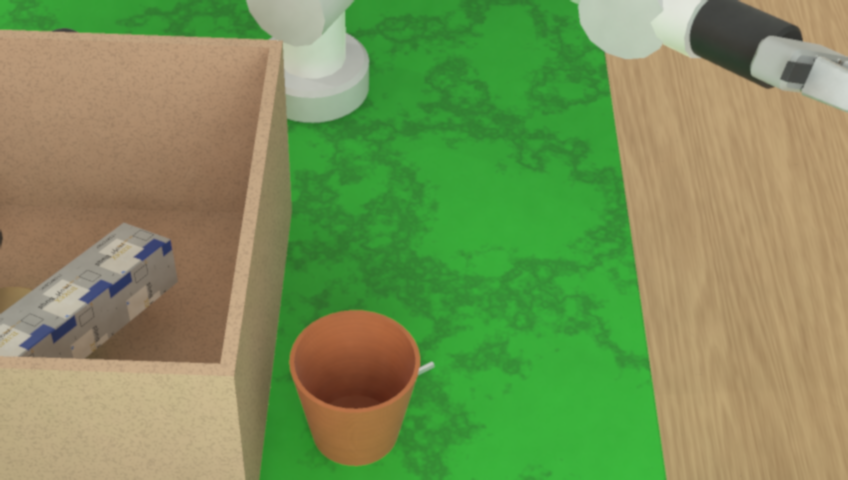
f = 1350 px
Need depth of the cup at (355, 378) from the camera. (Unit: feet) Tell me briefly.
It's 3.1 ft away.
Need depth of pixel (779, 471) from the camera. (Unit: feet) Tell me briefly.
It's 6.0 ft away.
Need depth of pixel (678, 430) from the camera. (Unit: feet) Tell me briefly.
It's 6.1 ft away.
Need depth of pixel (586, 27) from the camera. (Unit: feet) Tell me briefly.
It's 3.5 ft away.
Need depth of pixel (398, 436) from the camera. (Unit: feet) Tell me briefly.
It's 3.0 ft away.
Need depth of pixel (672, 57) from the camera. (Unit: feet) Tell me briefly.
It's 8.0 ft away.
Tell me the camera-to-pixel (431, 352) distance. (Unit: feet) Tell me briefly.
The depth is 3.2 ft.
